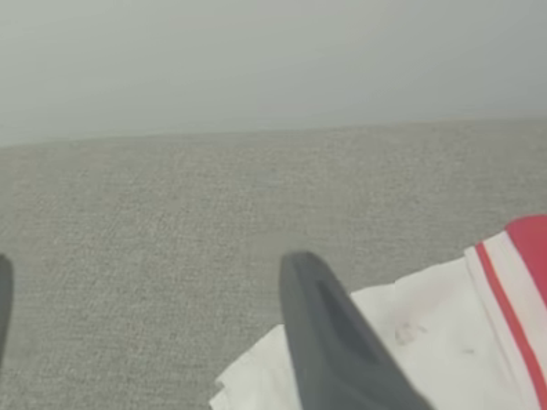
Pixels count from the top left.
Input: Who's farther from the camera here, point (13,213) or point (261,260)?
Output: The farther one is point (13,213).
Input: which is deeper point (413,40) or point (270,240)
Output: Point (413,40) lies farther out.
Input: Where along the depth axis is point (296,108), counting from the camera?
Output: 61.7 centimeters from the camera.
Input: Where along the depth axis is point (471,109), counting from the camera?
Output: It's 60.7 centimeters away.
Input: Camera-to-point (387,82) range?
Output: 59.9 centimeters from the camera.
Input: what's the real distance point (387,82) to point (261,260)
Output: Around 33.9 centimeters.
